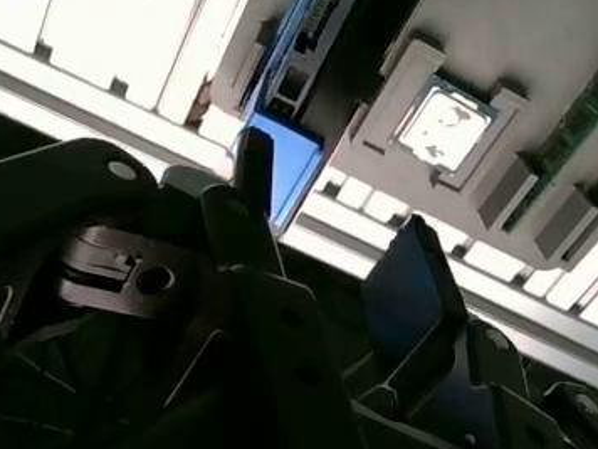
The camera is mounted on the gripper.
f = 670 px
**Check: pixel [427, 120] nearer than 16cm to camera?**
No.

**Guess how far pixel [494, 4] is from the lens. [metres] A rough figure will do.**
Depth: 0.30m.

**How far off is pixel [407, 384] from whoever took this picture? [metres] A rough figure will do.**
It's about 0.12m away.

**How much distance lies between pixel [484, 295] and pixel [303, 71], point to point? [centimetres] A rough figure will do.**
It comes to 25cm.

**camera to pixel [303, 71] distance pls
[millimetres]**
I'd estimate 167mm.

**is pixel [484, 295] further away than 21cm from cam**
Yes.

